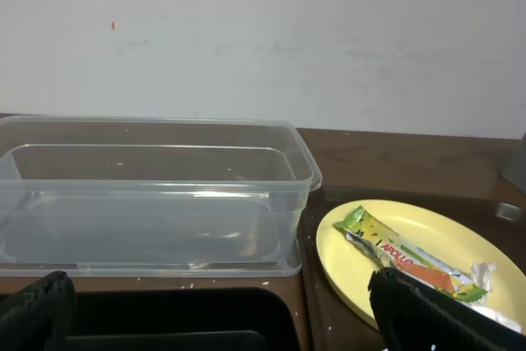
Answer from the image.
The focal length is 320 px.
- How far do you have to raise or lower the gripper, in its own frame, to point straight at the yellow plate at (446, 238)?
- down 142 millimetres
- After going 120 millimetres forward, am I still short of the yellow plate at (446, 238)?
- yep
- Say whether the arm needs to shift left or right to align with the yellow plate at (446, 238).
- right
